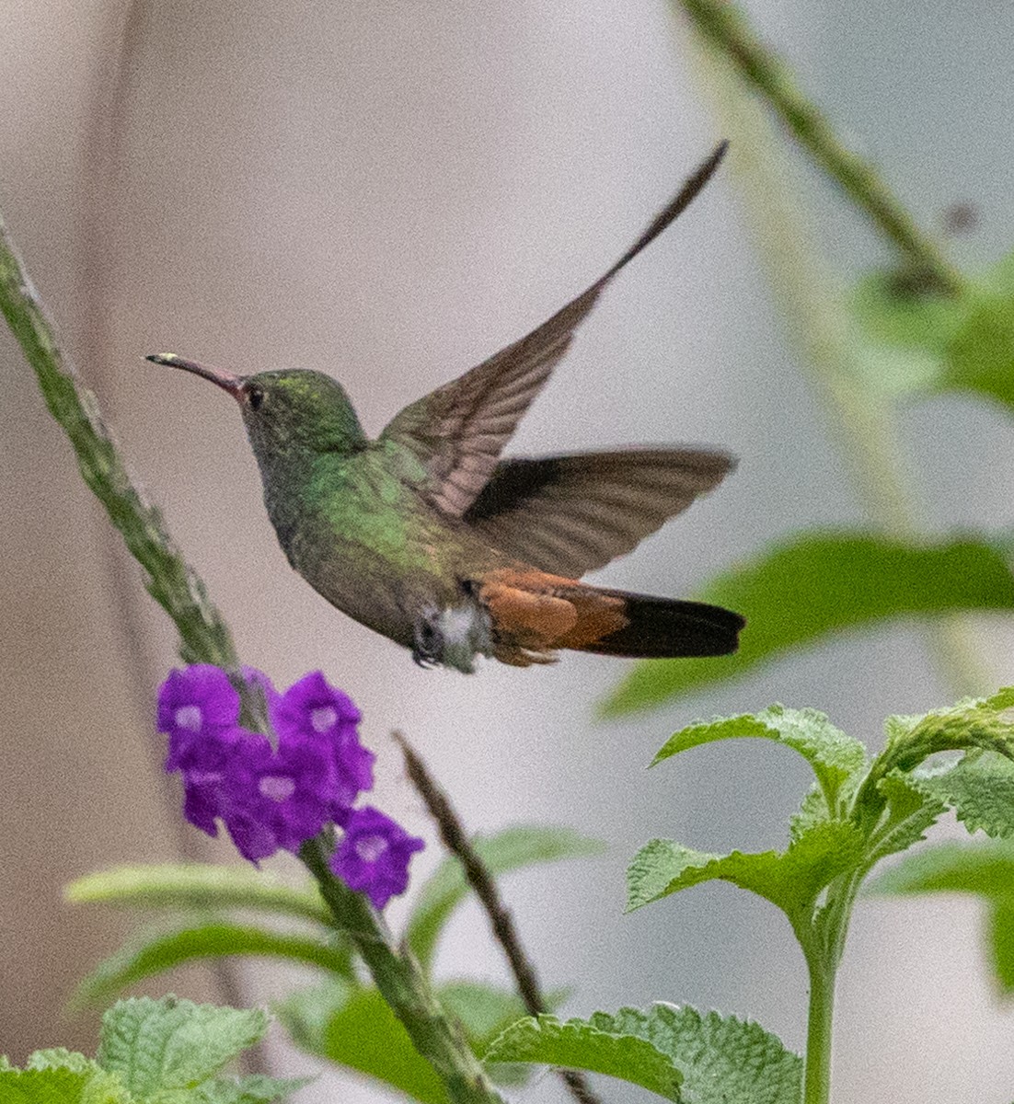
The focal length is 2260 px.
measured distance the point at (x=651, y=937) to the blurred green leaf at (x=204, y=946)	0.168 metres
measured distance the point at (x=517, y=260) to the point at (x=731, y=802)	0.150 metres
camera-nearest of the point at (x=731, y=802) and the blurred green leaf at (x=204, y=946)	the blurred green leaf at (x=204, y=946)
